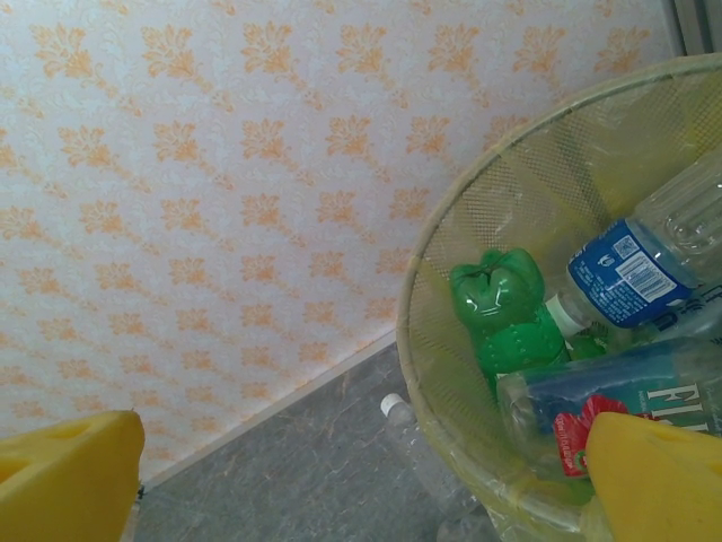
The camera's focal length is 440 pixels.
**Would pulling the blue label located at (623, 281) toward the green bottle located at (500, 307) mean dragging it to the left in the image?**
yes

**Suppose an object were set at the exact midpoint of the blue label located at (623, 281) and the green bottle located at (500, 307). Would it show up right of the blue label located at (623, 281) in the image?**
no

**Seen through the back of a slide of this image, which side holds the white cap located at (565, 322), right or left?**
left

